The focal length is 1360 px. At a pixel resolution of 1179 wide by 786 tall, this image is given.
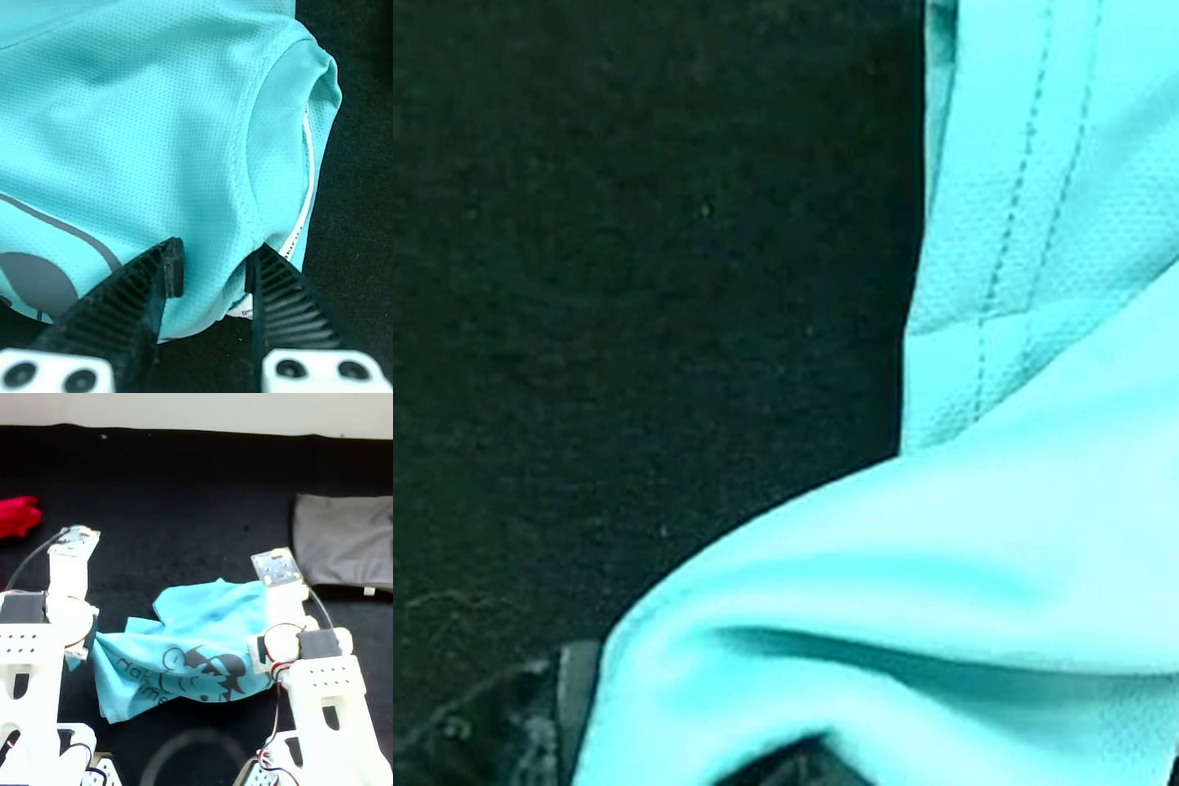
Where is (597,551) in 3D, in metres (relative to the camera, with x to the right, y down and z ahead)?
(-0.028, 0.023, 0.197)

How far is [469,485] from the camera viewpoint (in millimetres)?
194

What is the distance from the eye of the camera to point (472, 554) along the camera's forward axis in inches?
7.74

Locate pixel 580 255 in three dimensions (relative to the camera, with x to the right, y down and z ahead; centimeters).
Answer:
(-2.8, -1.9, 18.7)

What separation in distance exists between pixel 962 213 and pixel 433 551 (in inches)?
3.58

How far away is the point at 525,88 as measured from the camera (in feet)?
0.596

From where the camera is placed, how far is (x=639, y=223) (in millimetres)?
186

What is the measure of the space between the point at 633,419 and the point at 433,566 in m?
0.037

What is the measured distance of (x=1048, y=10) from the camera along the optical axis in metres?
0.163

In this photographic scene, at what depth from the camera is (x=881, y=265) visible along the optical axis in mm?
189

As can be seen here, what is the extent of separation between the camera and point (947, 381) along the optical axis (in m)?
0.167

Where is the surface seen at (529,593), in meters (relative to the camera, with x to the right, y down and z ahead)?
(-0.038, 0.030, 0.198)

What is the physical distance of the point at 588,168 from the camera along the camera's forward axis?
184 mm

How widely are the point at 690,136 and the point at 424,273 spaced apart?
4.1cm

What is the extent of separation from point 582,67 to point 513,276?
2.9cm

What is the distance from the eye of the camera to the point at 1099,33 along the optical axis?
16.3cm
